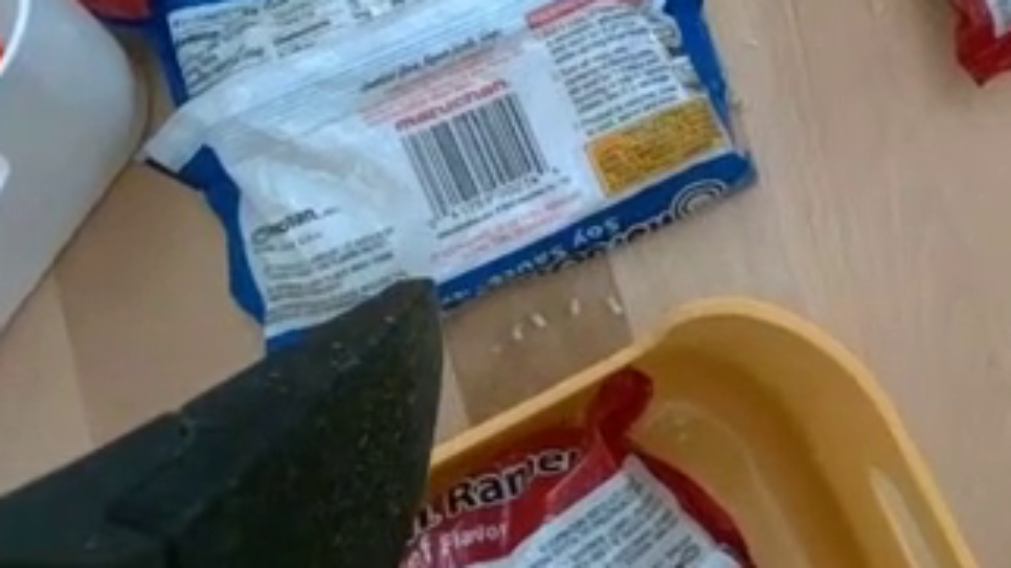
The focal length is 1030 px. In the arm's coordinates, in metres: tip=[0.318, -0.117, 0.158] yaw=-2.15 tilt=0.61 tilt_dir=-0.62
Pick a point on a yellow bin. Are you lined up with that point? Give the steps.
Yellow bin: at (770, 422)
Going straight down, the gripper lands at: (678, 378)
Error right in the image ≈ 0.024 m
Error up in the image ≈ -0.009 m
Image right, in the arm's axes = (cos(yaw), sin(yaw)) = (cos(-2.15), sin(-2.15)) = (-0.547, -0.837)
Image up, in the arm's axes = (-sin(yaw), cos(yaw)) = (0.837, -0.547)
Move = error right × image right + error up × image up = 0.024 × (-0.547, -0.837) + (-0.009) × (0.837, -0.547) = (-0.021, -0.015) m
New position = tip + move = (0.318, -0.117) + (-0.021, -0.015) = (0.297, -0.132) m
Distance to move = √((-0.021)² + (-0.015)²) = 0.026 m
Lined up (within 0.02 m)? 0.026 ≥ 0.02, so no
